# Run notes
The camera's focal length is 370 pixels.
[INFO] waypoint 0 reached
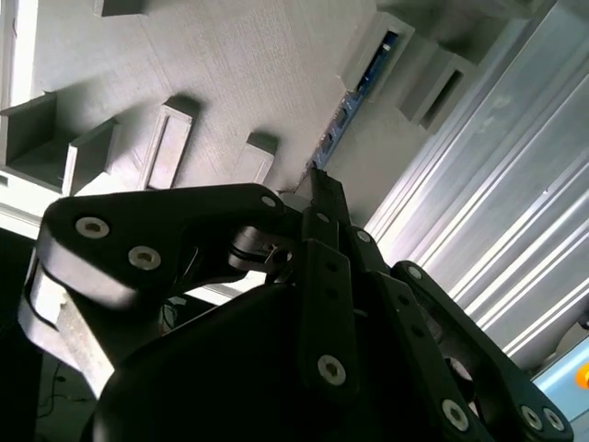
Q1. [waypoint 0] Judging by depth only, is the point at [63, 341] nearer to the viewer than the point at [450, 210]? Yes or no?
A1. Yes

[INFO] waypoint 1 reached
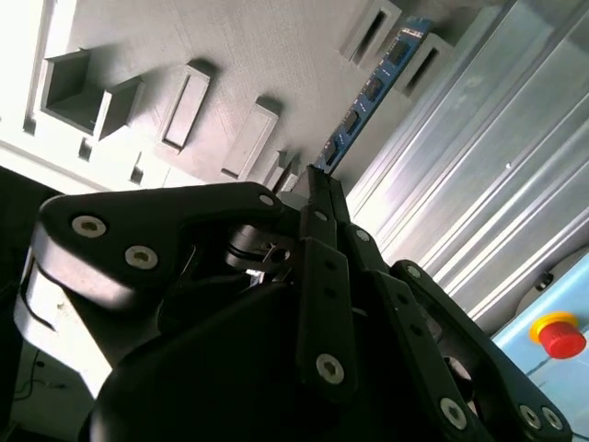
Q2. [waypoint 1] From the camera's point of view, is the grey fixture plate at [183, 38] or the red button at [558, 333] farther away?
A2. My answer is the red button.

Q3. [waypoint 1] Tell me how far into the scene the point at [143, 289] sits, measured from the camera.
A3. 0.07 metres or so.

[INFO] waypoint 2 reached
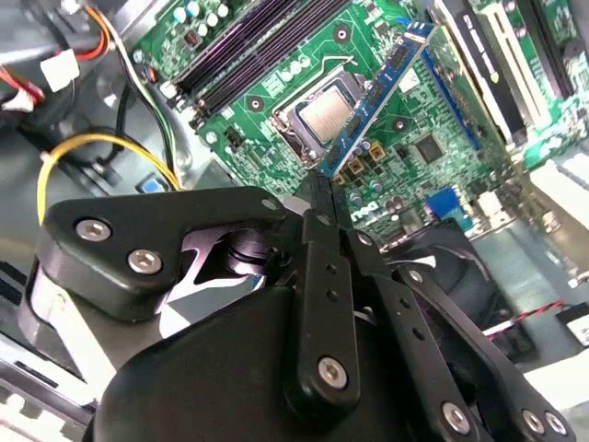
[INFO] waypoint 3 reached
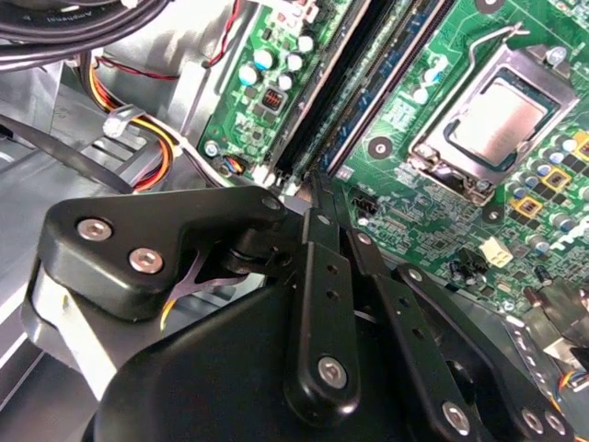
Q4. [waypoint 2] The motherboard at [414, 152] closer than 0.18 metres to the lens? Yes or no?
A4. No

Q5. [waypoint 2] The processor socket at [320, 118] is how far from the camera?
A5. It's roughly 0.26 metres from the lens.

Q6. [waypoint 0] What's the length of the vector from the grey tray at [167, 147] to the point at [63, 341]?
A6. They're about 0.14 metres apart.

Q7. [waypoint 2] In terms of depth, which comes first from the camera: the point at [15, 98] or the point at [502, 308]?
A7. The point at [502, 308], by the look of it.

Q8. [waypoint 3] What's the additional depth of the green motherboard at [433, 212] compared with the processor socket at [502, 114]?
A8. About 0.04 metres further away.

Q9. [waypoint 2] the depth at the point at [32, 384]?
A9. The depth is 0.19 metres.

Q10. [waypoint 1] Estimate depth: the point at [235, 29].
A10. The depth is 0.22 metres.

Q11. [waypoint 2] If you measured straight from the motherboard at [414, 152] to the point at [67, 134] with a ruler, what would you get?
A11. approx 0.28 metres

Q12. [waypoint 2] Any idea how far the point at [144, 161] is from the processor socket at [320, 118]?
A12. My estimate is 0.15 metres.

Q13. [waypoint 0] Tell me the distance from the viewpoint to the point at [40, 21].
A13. It's roughly 0.18 metres from the lens.

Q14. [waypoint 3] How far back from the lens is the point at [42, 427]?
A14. The camera is 0.15 metres from the point at [42, 427].

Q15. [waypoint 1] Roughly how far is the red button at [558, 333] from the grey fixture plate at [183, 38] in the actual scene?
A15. About 0.34 metres.

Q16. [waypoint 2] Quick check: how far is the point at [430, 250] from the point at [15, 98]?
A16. ~0.27 metres

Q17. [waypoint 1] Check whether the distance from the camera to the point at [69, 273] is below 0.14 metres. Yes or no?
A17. Yes

